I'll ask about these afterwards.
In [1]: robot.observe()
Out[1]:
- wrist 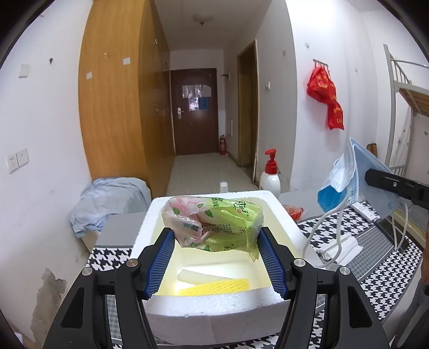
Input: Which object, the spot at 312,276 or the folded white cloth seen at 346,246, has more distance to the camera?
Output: The folded white cloth seen at 346,246.
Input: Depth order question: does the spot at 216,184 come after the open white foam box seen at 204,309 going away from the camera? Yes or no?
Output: Yes.
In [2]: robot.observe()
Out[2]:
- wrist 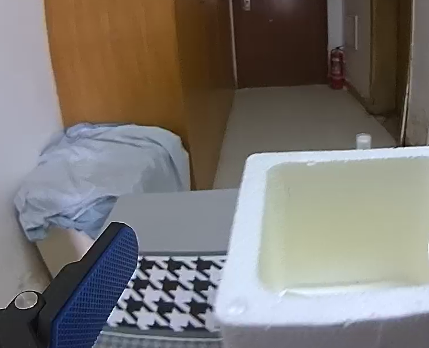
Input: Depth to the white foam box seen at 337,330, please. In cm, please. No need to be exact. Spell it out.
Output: Fourteen centimetres.
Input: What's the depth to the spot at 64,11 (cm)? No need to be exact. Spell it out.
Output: One hundred twenty-nine centimetres.
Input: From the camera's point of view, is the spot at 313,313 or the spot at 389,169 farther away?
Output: The spot at 389,169.
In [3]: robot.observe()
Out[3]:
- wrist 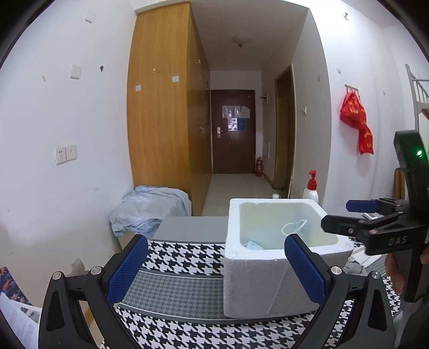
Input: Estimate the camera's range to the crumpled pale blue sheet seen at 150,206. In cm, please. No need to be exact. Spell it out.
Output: One hundred nineteen centimetres.
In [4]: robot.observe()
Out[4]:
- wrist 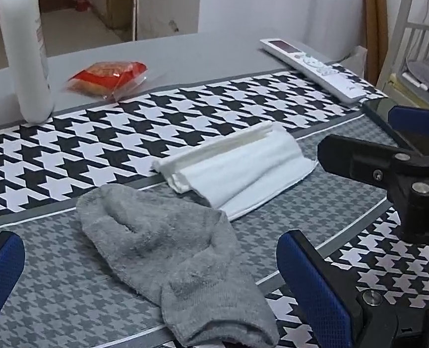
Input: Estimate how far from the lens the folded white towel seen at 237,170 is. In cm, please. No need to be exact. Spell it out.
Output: Twenty-four centimetres.
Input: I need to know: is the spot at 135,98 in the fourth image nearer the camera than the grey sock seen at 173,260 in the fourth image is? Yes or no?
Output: No.
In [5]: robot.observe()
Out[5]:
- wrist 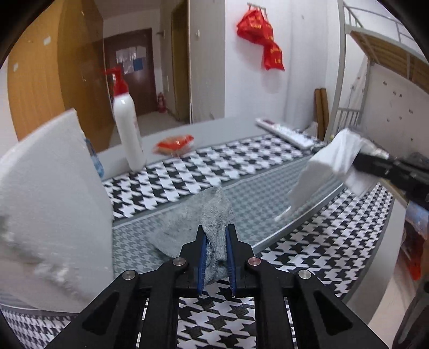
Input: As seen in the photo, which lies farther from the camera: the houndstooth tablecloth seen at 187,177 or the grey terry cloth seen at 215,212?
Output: The houndstooth tablecloth.
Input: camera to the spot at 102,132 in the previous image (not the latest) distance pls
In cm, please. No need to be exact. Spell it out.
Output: Twenty-seven centimetres.
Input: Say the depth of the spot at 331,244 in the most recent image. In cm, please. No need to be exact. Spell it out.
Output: Seventeen centimetres.
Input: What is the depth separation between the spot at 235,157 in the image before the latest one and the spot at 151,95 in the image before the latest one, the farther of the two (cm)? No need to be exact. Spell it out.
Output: Seven centimetres.
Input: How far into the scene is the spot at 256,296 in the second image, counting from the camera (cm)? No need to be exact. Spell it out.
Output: Sixteen centimetres.
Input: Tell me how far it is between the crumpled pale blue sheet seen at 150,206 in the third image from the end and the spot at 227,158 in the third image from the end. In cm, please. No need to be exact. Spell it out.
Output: Two hundred ninety-six centimetres.
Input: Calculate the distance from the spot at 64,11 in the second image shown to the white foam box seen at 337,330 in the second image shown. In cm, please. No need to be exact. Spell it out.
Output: One hundred fifty-three centimetres.
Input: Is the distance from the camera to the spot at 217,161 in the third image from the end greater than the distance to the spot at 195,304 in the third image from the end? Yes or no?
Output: Yes.
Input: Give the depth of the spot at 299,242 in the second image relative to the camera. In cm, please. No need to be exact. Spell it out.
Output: Thirty-one centimetres.
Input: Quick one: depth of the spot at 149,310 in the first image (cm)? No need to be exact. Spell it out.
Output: Nine centimetres.
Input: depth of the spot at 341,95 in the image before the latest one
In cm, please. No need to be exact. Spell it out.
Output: Thirty-seven centimetres.
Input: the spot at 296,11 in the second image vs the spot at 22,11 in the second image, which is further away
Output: The spot at 296,11 in the second image.
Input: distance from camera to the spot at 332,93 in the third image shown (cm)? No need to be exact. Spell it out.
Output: One hundred three centimetres.
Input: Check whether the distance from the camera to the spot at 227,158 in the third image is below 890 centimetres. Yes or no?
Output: Yes.
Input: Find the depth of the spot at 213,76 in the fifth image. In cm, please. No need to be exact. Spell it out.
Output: One hundred twenty-four centimetres.
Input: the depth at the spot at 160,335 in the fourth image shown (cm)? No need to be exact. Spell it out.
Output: Fifteen centimetres.
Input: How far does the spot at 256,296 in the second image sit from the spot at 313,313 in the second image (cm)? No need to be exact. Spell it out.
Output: Three centimetres.
